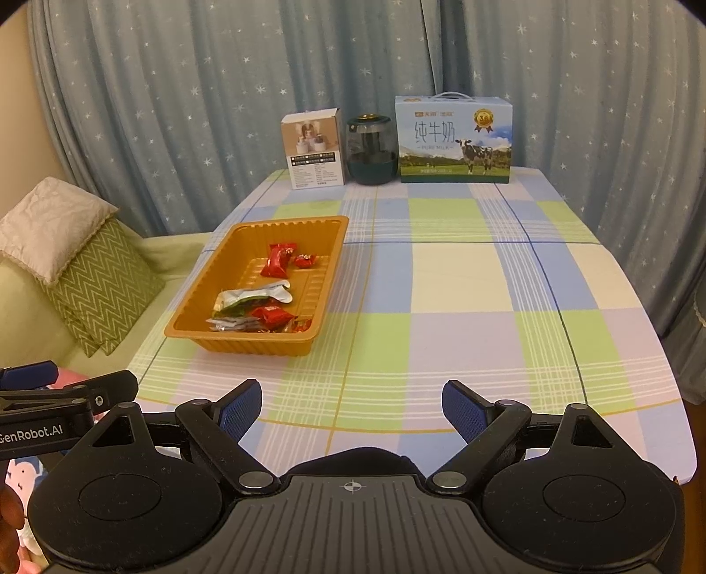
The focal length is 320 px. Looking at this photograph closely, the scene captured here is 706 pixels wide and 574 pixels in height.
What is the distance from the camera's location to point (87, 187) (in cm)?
103.4

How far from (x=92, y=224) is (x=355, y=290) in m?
1.039

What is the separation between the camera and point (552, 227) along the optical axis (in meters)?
0.562

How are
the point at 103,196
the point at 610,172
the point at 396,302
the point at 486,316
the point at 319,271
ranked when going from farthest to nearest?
the point at 103,196, the point at 610,172, the point at 319,271, the point at 396,302, the point at 486,316

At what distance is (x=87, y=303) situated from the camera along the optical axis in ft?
2.816

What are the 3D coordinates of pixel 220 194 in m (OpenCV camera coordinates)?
(-0.476, -0.405, 1.089)

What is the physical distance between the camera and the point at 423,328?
42.6 cm

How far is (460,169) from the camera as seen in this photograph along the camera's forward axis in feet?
2.350

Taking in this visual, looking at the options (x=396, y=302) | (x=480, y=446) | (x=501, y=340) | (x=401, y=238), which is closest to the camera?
(x=480, y=446)

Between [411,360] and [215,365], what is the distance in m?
0.259

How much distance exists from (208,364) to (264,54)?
87.3 centimetres

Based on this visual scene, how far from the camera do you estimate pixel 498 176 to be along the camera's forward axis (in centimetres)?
71.1

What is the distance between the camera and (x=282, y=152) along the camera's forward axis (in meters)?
0.979

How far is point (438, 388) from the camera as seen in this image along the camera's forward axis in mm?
357

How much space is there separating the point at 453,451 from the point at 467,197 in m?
0.562

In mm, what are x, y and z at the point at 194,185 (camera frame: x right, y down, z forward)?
(-608, -464, 1114)

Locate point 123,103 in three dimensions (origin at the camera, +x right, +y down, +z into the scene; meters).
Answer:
(-0.847, -0.748, 0.833)

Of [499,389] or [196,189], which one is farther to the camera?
[196,189]

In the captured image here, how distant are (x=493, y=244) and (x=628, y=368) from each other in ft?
1.036

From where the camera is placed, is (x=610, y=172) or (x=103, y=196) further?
(x=103, y=196)

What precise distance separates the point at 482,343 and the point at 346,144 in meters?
0.600

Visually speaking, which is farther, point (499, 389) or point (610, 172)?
point (610, 172)

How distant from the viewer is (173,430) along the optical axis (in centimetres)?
7.8
